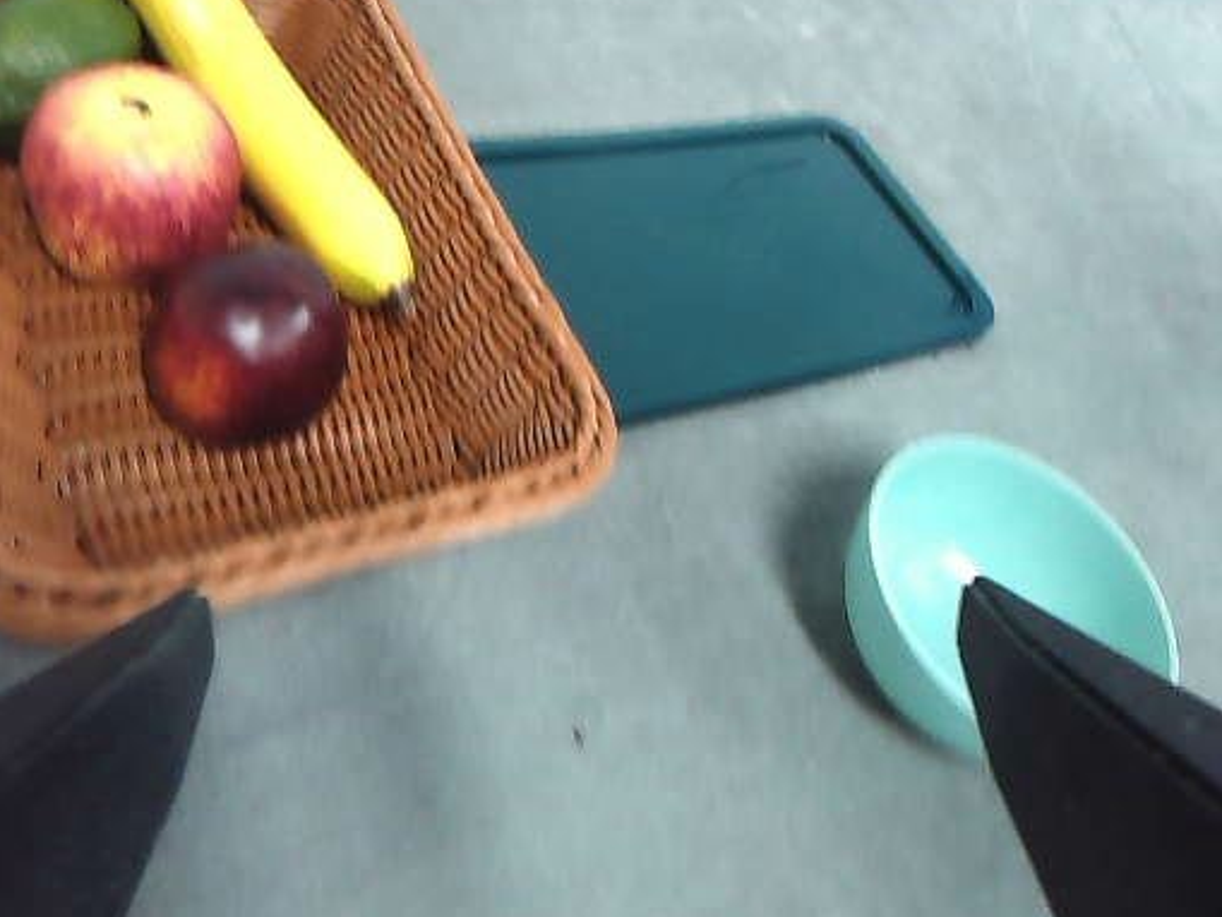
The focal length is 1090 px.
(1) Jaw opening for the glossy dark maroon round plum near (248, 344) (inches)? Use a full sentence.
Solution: From the image, the width of the glossy dark maroon round plum near (248, 344) is estimated at 2.4 in.
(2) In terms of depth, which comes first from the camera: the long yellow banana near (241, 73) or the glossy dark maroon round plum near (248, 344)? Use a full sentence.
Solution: From the camera's viewpoint, the closer of the long yellow banana near (241, 73) and the glossy dark maroon round plum near (248, 344) is the glossy dark maroon round plum.
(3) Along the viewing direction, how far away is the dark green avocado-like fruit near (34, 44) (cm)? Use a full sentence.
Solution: The dark green avocado-like fruit near (34, 44) has a depth from the camera of 38.3 cm.
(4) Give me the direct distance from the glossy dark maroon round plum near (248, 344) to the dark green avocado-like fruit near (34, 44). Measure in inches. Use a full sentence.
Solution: The dark green avocado-like fruit near (34, 44) lies at a distance from the glossy dark maroon round plum near (248, 344) of about 5.9 in.
